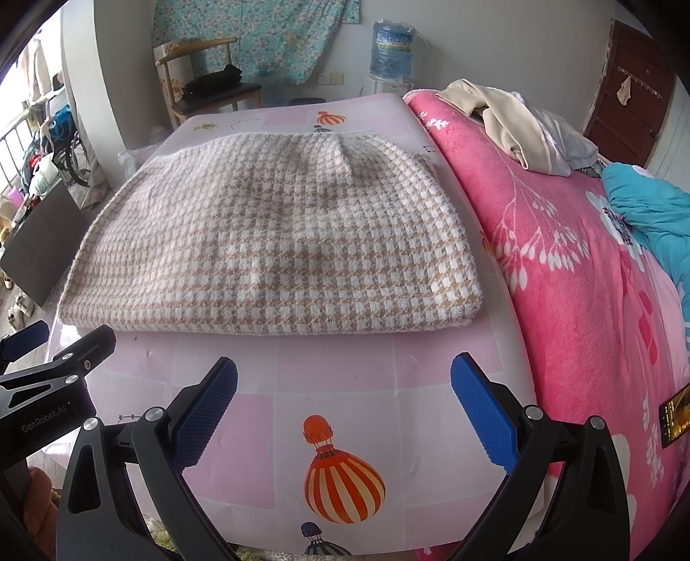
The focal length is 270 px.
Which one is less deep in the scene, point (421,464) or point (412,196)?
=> Point (421,464) is closest.
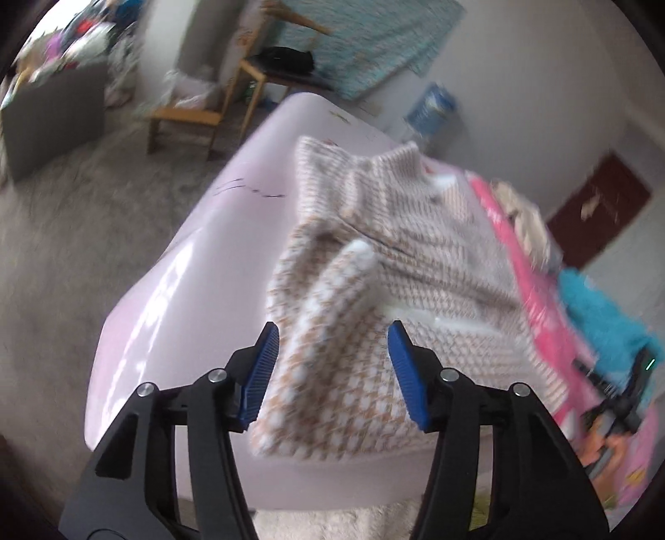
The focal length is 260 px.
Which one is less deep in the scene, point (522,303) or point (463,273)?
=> Point (463,273) is closest.
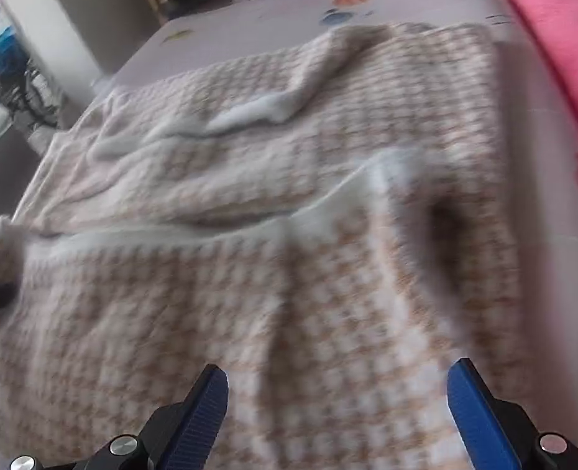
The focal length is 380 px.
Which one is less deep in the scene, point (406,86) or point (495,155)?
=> Point (495,155) is closest.
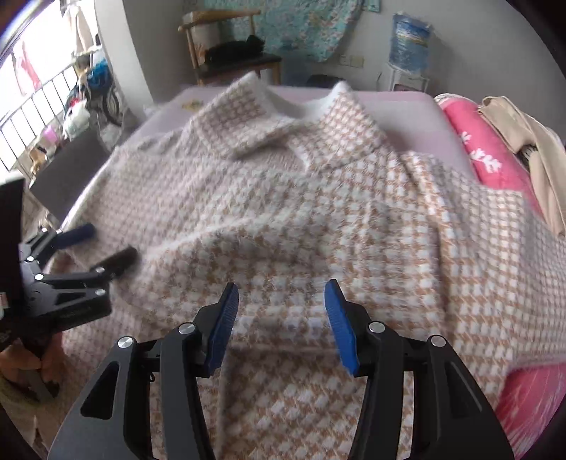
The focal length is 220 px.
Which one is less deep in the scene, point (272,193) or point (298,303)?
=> Point (298,303) is closest.
